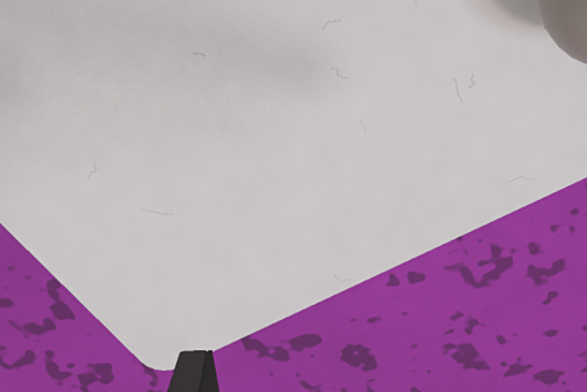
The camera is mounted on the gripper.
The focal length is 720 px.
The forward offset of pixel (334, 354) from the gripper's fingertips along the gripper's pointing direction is 10.0 centimeters.
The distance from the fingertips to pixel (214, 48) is 11.0 centimeters.
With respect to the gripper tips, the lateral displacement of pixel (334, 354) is 1.3 centimeters to the left.
